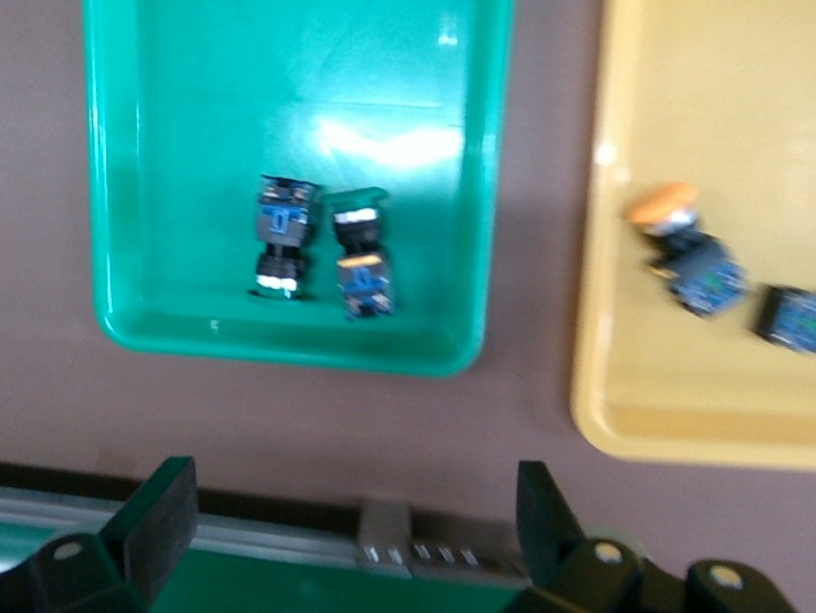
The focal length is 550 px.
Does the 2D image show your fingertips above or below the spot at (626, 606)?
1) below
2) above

2

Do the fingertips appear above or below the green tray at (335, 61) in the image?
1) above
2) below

2

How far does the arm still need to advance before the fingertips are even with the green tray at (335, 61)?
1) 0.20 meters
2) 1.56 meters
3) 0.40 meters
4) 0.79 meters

1

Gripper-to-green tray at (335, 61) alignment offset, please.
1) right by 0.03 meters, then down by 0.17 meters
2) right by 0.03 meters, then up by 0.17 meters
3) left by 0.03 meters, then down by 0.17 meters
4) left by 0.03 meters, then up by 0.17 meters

4

